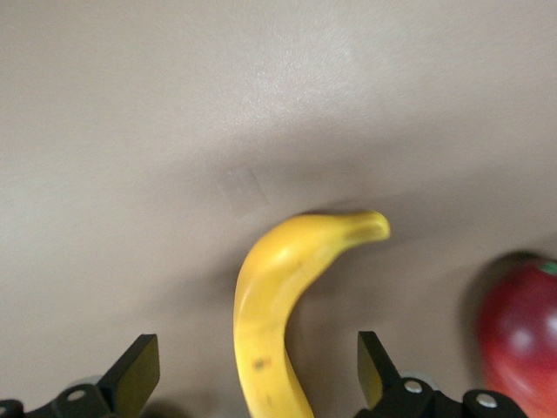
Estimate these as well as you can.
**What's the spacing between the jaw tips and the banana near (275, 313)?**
about 2.7 centimeters

